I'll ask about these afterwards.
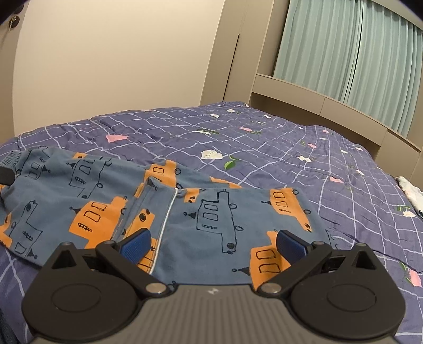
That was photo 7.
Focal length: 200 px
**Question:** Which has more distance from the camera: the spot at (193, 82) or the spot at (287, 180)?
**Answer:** The spot at (193, 82).

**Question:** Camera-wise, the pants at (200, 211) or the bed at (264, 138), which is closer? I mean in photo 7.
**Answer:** The pants.

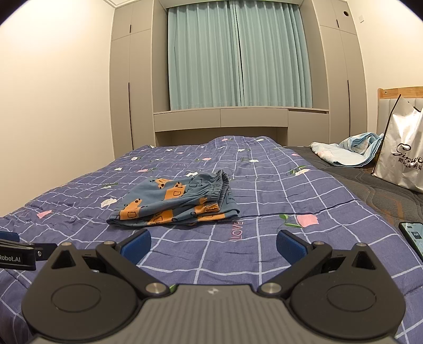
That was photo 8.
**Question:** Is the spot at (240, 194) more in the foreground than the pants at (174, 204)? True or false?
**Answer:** False.

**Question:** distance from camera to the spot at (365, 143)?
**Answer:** 0.874 metres.

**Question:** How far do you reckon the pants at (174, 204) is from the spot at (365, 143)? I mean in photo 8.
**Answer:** 1.129 metres.

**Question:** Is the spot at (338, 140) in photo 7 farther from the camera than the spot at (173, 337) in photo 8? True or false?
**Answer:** True.

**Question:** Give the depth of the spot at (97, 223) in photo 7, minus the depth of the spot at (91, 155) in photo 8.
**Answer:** -1.517 metres.

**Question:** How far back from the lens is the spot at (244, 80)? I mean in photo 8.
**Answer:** 2.095 metres.

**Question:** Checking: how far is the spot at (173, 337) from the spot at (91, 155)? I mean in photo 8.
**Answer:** 2.065 metres.

